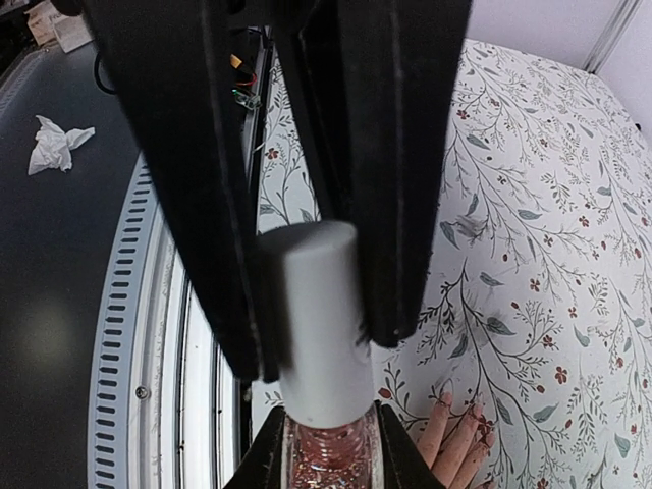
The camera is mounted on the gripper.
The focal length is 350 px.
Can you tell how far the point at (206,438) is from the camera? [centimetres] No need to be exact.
approx. 22 centimetres

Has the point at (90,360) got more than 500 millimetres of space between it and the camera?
no

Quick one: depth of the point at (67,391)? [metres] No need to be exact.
approx. 0.22 metres

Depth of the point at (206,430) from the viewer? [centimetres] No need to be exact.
approx. 22 centimetres

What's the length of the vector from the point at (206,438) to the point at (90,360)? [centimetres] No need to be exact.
approx. 12 centimetres

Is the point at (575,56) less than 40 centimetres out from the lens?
no

